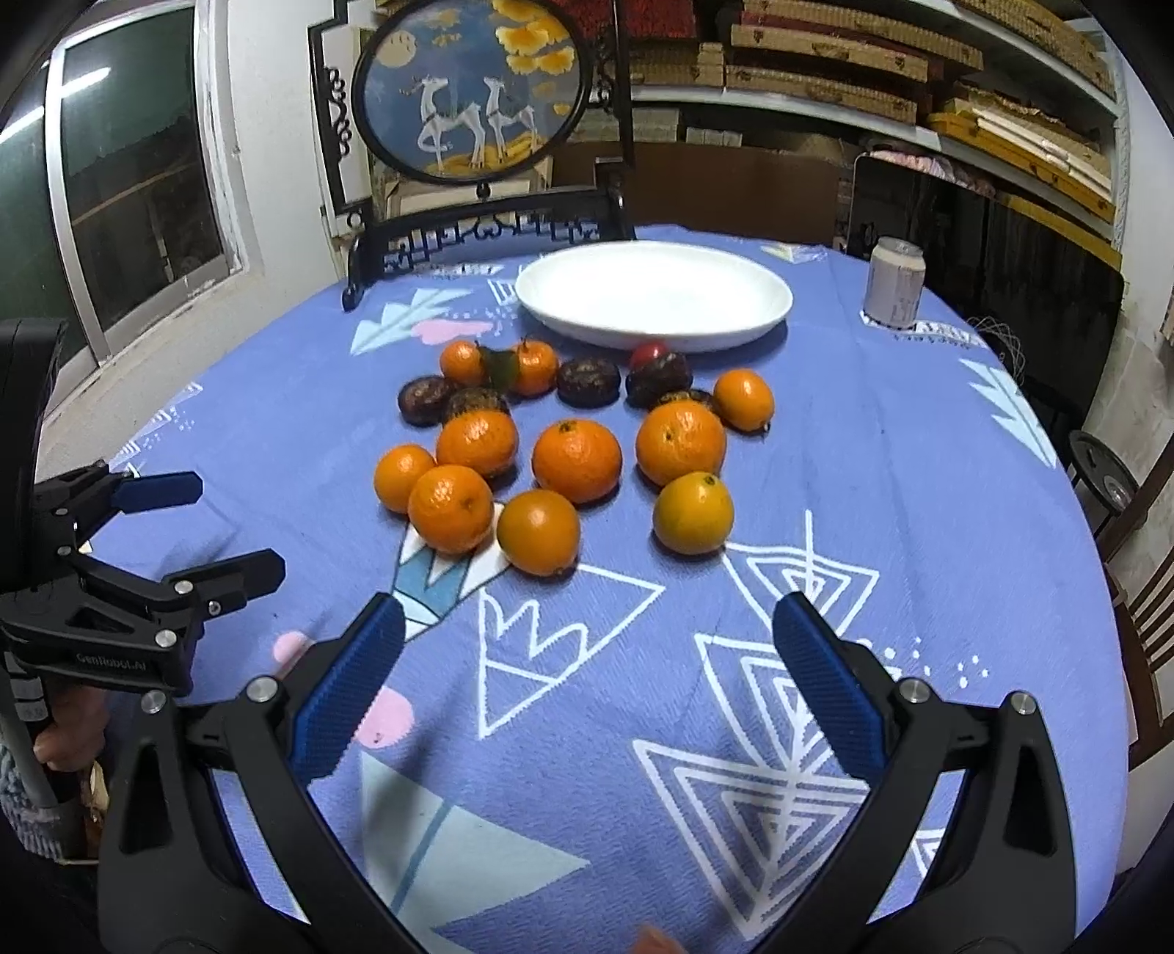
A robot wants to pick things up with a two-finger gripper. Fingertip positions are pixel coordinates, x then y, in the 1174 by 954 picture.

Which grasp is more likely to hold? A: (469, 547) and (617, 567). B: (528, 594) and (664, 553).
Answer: A

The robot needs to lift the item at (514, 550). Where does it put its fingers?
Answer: [[478, 564], [605, 541]]

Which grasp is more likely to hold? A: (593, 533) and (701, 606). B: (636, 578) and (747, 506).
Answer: B

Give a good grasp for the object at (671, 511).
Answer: [[621, 569], [754, 509]]

